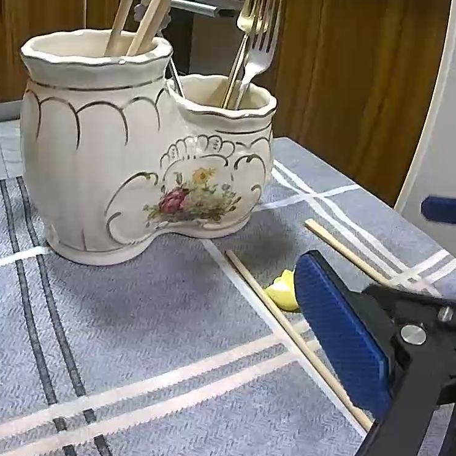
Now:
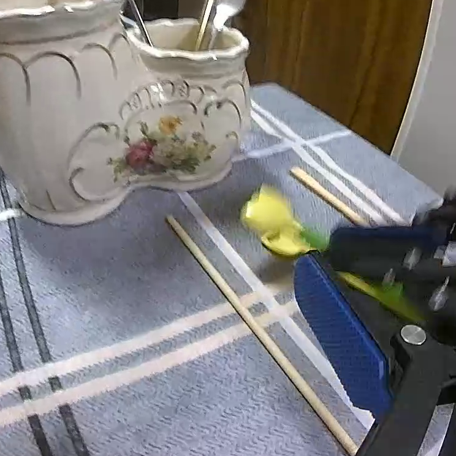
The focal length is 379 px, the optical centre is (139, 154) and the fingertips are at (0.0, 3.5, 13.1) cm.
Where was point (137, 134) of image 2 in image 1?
[172, 183]
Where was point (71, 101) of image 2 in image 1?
[118, 149]
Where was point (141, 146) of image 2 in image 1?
[174, 194]
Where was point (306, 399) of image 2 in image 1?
[323, 429]
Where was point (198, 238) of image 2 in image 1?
[222, 282]
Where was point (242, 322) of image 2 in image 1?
[264, 361]
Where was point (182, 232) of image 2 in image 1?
[207, 277]
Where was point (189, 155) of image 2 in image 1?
[216, 205]
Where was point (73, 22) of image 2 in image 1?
[126, 75]
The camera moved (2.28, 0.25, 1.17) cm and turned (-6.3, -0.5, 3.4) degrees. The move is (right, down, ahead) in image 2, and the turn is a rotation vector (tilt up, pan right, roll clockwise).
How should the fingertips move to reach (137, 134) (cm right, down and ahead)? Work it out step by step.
Match in image 1: (172, 183)
Lens distortion: small
Corrected for the turn = (172, 183) rotated by (6.3, 0.5, -3.4) degrees = (176, 139)
Shift in x = 176 − 137 = 39 px
Pixels from centre = 176 − 139 = 37 px
Depth = (focal length × move right − pixels from centre × move ahead) ÷ shift = (379 × 2.28 − 37 × 1.17) ÷ 39 = (864.12 − 43.29) ÷ 39 = 820.83 ÷ 39 = 21.0 cm
Right of the camera = (x − centre x) × depth ÷ focal length = (137 − 139) × 21.0 ÷ 379 = -0.1 cm
Down from the camera = (y − centre y) × depth ÷ focal length = (134 − 154) × 21.0 ÷ 379 = -1.1 cm
From the fingertips = (right, down, depth) − fingertips = (-0.1, -1.1, 21.0) − (0.0, 3.5, 13.1) = (-0.1, -4.6, 7.9) cm
If I closed now, would that point be between the fingertips? no
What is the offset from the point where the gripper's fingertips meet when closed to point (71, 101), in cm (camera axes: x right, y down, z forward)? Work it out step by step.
Match in image 1: (118, 149)
Lens distortion: small
Corrected for the turn = (118, 149) rotated by (6.3, 0.5, -3.4) degrees = (120, 108)
Shift in x = 120 − 71 = 49 px
Pixels from centre = 120 − 139 = -19 px
Depth = (focal length × move right − pixels from centre × move ahead) ÷ shift = (379 × 2.28 − (-19) × 1.17) ÷ 49 = (864.12 − (-22.23)) ÷ 49 = 886.35 ÷ 49 = 18.1 cm
Right of the camera = (x − centre x) × depth ÷ focal length = (71 − 139) × 18.1 ÷ 379 = -3.2 cm
Down from the camera = (y − centre y) × depth ÷ focal length = (101 − 154) × 18.1 ÷ 379 = -2.5 cm
From the fingertips = (right, down, depth) − fingertips = (-3.2, -2.5, 18.1) − (0.0, 3.5, 13.1) = (-3.2, -6.0, 5.0) cm
If I closed now, would that point be between the fingertips? no
